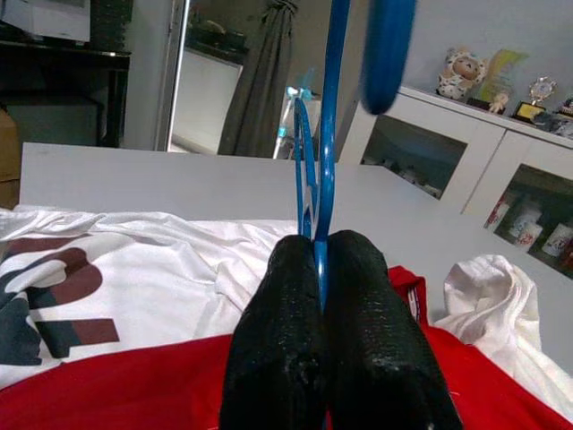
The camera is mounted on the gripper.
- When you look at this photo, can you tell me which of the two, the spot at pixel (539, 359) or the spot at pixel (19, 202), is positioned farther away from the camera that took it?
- the spot at pixel (19, 202)
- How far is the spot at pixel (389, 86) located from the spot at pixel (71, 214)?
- 38.0 cm
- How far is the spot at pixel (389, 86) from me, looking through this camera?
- 6.0 cm
